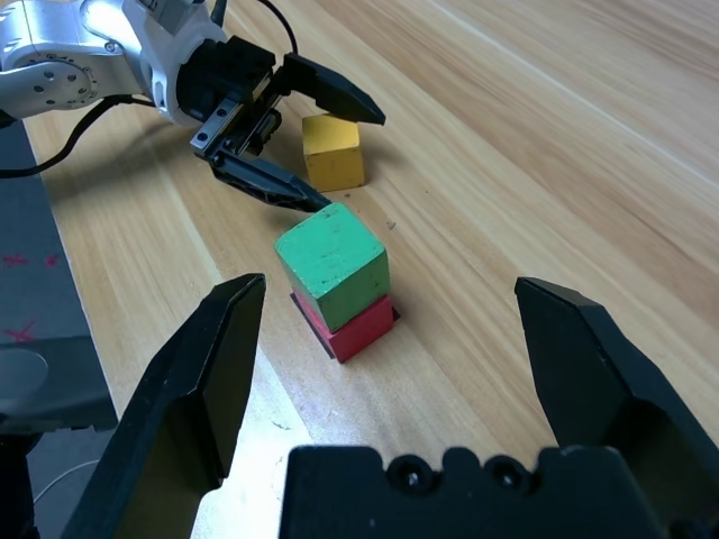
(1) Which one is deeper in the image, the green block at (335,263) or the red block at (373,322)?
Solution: red block
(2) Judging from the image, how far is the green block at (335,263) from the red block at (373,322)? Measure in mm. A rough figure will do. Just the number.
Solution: 57
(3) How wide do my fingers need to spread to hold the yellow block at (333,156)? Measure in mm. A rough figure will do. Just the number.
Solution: 38
